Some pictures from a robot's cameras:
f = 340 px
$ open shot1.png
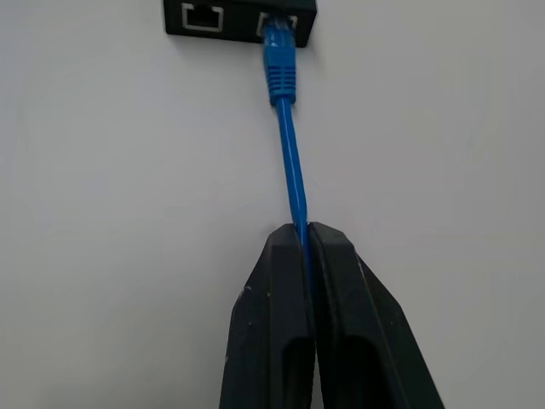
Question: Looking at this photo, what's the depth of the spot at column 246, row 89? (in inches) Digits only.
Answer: 4.9

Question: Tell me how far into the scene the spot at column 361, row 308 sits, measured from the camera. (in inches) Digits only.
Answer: 2.5

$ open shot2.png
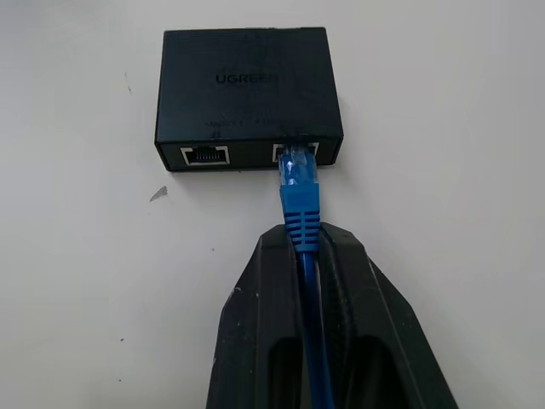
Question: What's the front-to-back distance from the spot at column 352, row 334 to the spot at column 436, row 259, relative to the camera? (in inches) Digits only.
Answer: 2.0

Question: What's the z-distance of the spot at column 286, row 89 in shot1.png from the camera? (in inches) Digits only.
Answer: 4.3

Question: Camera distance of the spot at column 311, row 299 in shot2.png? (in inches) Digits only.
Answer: 3.3

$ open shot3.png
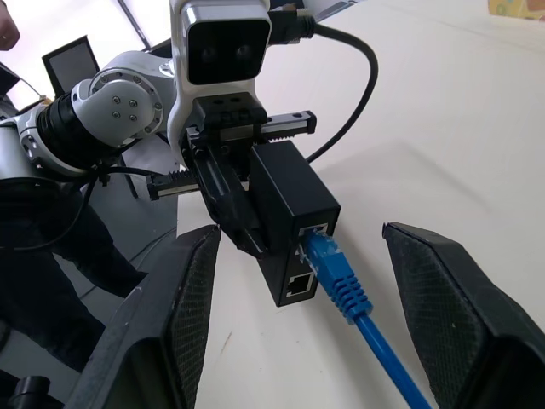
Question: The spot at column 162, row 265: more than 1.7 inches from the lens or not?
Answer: yes

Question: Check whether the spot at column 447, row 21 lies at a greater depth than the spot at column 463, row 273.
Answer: yes

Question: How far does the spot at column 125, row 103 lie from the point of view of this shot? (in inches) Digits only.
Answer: 9.3

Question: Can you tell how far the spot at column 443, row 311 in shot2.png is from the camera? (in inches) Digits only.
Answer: 4.1

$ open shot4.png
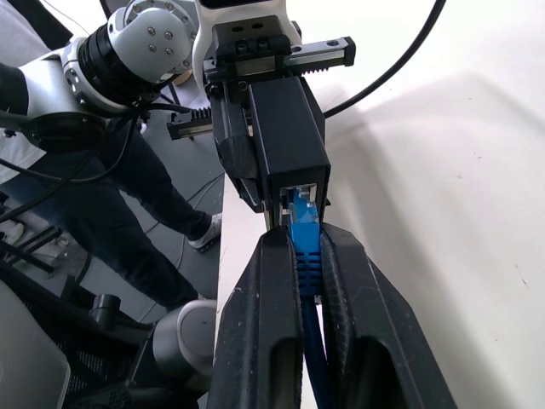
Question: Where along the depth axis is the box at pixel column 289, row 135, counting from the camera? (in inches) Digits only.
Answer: 4.4

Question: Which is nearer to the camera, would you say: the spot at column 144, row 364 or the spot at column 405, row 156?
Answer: spot at column 405, row 156

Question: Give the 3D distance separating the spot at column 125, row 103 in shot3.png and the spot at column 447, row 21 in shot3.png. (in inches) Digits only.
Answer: 18.2

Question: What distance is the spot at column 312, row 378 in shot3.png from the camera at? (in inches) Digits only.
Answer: 8.0

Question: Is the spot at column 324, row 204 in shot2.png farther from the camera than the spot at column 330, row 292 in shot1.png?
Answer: yes

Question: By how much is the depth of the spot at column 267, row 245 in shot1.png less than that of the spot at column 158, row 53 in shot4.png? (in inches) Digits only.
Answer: 6.0

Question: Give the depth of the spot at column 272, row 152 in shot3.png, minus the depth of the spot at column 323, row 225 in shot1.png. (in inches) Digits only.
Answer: 2.2

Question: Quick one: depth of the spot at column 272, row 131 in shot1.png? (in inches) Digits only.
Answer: 4.7

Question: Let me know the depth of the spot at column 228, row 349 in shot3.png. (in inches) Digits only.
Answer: 9.4

